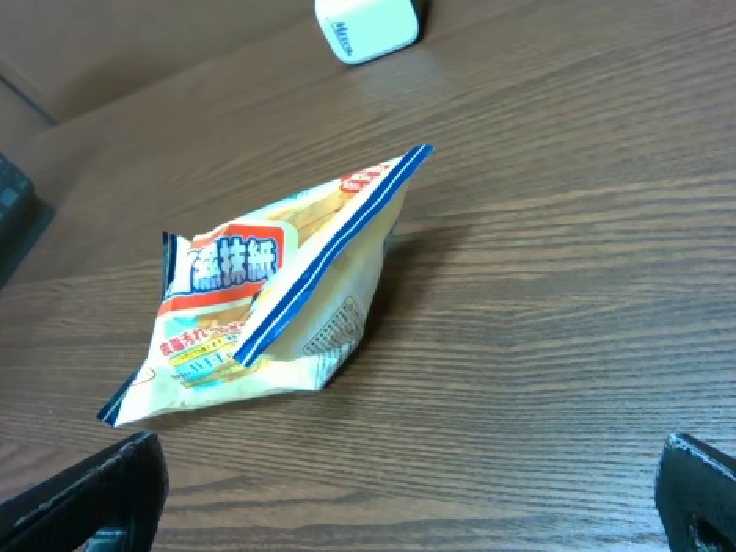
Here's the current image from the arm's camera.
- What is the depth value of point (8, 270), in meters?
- 0.606 meters
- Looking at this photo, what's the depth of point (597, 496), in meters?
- 0.180 meters
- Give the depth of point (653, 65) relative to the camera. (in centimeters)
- 29.3 centimeters
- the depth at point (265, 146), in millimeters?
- 484 millimeters
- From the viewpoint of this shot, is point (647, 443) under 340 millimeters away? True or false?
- true
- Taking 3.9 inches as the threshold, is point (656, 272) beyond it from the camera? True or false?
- true
